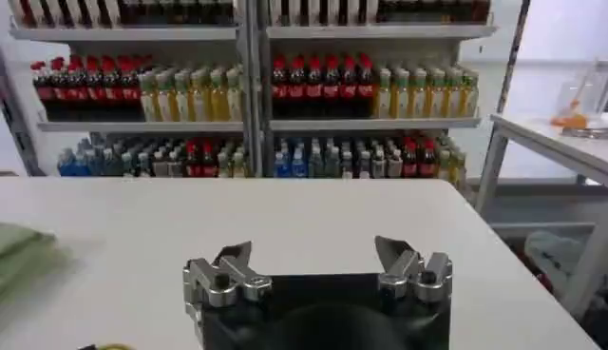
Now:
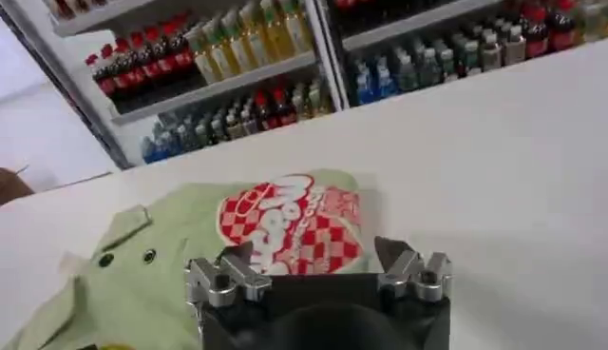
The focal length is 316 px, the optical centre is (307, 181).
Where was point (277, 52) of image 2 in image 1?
[215, 114]
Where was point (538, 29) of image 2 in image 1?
[411, 156]
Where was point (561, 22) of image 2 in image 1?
[427, 156]
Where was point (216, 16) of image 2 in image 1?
[172, 68]
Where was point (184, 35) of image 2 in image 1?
[138, 75]
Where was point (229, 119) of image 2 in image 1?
[157, 155]
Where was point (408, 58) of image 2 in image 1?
[318, 149]
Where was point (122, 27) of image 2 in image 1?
[81, 47]
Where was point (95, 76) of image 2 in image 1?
[35, 81]
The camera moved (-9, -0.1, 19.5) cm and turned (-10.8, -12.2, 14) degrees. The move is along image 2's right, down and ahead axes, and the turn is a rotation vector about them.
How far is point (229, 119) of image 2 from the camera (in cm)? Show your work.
In image 1: (157, 155)
Lens distortion: small
Corrected for the turn = (157, 155) rotated by (10.8, 12.2, -14) degrees = (221, 126)
Disparity in x = 221 - 229 = -8 px, too small to triangulate
Estimated depth ≈ 128.5 cm
